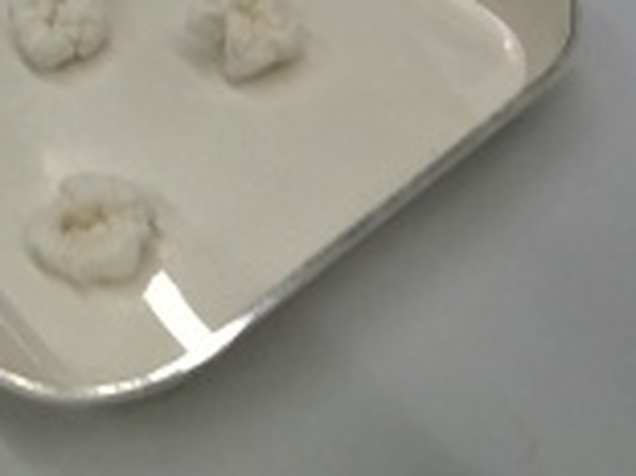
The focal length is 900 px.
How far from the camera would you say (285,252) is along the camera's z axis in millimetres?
180

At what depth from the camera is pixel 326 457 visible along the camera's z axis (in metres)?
0.16

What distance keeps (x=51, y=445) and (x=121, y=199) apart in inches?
1.93

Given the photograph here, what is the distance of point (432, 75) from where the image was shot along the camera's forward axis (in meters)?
0.21

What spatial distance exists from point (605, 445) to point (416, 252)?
0.05 metres

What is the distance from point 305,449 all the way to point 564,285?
61mm

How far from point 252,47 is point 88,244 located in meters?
0.06

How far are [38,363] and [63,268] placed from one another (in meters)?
0.02

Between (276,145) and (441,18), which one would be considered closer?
(276,145)

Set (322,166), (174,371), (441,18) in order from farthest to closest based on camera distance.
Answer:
(441,18)
(322,166)
(174,371)

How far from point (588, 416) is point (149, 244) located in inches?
3.59

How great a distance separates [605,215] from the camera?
18.7cm

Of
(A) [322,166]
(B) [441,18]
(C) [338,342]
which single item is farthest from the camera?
(B) [441,18]

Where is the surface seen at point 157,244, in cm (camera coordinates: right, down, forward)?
(-3.3, 0.1, 18.2)

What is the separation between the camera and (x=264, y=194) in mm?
188

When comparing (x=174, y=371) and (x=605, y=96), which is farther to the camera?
(x=605, y=96)

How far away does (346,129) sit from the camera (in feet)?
0.65

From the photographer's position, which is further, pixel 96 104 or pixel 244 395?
pixel 96 104

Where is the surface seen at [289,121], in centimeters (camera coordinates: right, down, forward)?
(-0.7, -2.6, 19.9)

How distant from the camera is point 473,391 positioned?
166 mm

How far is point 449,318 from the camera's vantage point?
0.17m

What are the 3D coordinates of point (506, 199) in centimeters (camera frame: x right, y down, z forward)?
(4.0, -0.8, 19.0)

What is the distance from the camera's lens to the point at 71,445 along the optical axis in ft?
0.53
